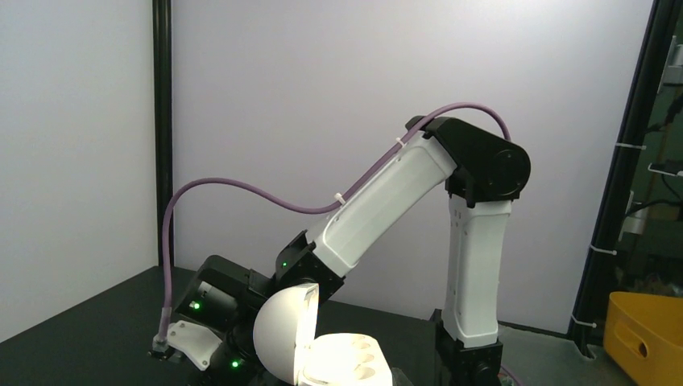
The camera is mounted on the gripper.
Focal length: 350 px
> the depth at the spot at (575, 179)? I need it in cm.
Approximately 70 cm.
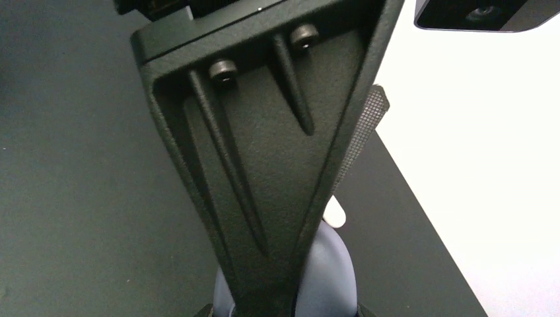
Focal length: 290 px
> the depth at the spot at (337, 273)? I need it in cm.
Approximately 9 cm.
